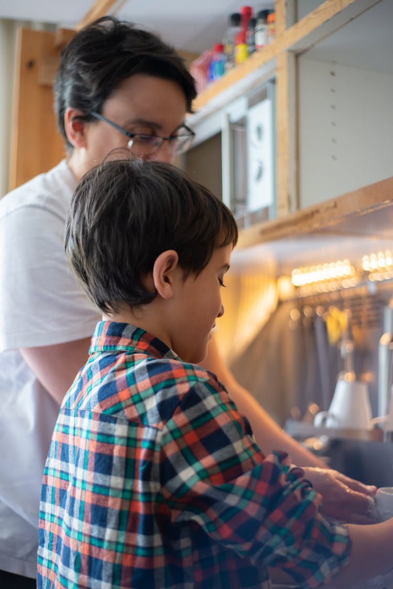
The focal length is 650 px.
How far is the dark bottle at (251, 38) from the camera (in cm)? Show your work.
Opposite edges: (251, 18), (250, 55)
Actual size ≈ 9.1 cm
Size in the image = √((251 - 250)² + (55 - 18)²) = 37 px
Distance = focal length × actual size / size in the image = 650 × 9.1 / 37 = 159.9 cm
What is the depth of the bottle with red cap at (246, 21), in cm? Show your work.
Opposite edges: (246, 6), (246, 33)
Actual size ≈ 6.9 cm
Size in the image = 33 - 6 = 27 px
Distance = focal length × actual size / size in the image = 650 × 6.9 / 27 = 166.1 cm
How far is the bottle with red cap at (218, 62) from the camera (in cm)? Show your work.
Opposite edges: (218, 43), (217, 80)
Actual size ≈ 10.3 cm
Size in the image = √((218 - 217)² + (80 - 43)²) = 37 px
Distance = focal length × actual size / size in the image = 650 × 10.3 / 37 = 180.9 cm
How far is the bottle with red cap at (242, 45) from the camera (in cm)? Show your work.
Opposite edges: (240, 30), (241, 63)
Actual size ≈ 8.3 cm
Size in the image = √((241 - 240)² + (63 - 30)²) = 33 px
Distance = focal length × actual size / size in the image = 650 × 8.3 / 33 = 163.5 cm
